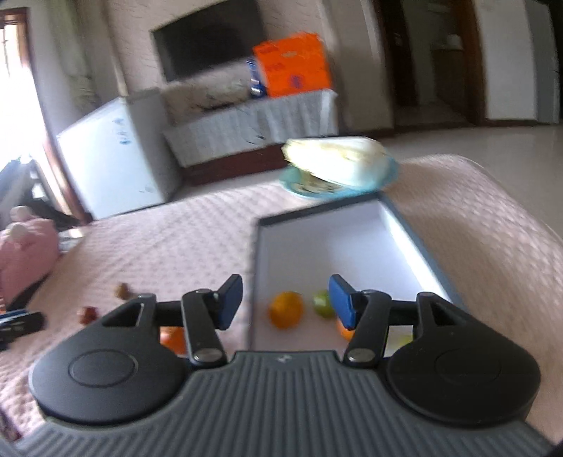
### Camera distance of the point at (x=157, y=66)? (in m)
Its depth is about 1.80 metres.

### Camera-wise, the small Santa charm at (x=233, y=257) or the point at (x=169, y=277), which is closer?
No small Santa charm in view, so I can't say.

